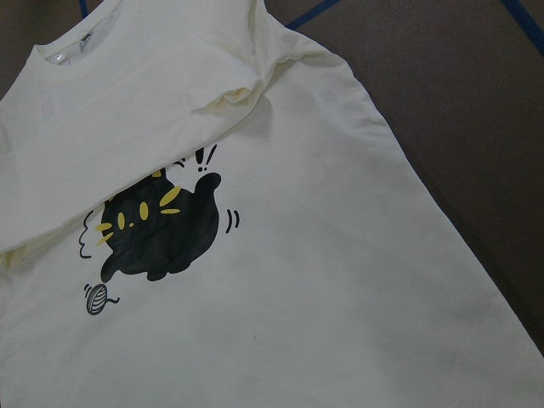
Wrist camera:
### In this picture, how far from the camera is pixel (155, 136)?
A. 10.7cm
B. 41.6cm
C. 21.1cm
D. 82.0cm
B.

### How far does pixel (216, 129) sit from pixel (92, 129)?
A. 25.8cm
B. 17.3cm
B.

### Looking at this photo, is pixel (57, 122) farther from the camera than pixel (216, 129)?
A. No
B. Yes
B.

